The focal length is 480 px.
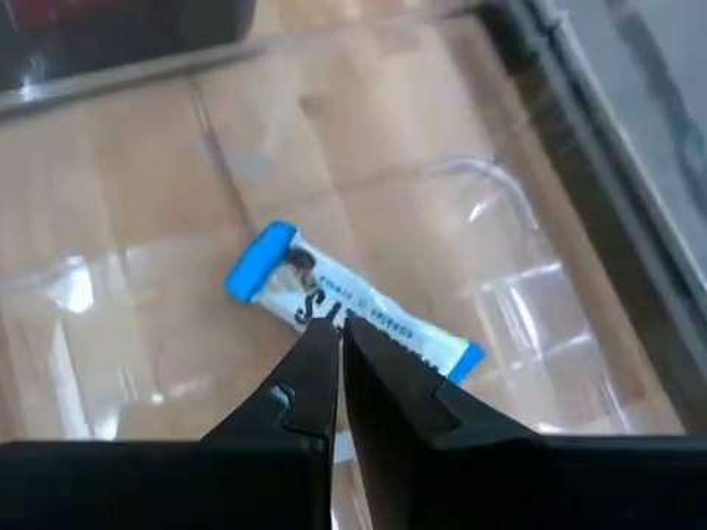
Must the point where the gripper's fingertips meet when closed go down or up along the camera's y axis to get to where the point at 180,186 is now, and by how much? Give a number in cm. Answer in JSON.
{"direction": "up", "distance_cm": 4.9}

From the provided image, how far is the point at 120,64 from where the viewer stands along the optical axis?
7.49 inches

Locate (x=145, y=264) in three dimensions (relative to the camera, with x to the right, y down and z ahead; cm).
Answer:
(-7.9, 0.0, 17.4)

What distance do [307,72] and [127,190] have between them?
9.2 centimetres

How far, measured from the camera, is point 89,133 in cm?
18.2

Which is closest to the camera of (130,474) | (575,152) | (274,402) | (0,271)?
(130,474)

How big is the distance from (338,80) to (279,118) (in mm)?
33

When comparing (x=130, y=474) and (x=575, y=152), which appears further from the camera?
(x=575, y=152)

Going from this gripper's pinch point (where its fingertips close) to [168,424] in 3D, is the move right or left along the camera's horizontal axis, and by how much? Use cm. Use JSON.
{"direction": "left", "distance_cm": 6.4}

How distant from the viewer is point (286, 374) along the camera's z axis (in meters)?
0.077

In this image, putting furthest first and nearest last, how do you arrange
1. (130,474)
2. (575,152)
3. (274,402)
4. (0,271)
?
(575,152) → (0,271) → (274,402) → (130,474)

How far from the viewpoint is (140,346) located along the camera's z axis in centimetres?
16.6

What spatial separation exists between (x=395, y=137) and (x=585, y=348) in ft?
0.379

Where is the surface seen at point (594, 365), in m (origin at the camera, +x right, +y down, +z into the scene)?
(0.095, 0.040, 0.200)

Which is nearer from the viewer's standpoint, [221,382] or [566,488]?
[566,488]

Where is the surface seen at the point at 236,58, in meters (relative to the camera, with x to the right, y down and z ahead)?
(-0.051, -0.090, 0.204)

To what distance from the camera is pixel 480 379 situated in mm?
189

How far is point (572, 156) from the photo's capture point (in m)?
0.221

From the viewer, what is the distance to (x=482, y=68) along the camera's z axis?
22.7 centimetres

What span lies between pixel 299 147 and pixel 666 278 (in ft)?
0.507

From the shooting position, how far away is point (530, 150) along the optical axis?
0.723 ft

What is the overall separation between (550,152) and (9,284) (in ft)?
0.742

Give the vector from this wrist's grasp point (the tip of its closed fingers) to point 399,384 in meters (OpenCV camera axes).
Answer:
(0.008, 0.001, -0.034)

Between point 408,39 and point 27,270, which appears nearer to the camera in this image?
point 27,270

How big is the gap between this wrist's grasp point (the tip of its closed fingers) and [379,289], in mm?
81

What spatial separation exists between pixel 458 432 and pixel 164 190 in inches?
6.20

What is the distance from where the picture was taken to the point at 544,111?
0.225m
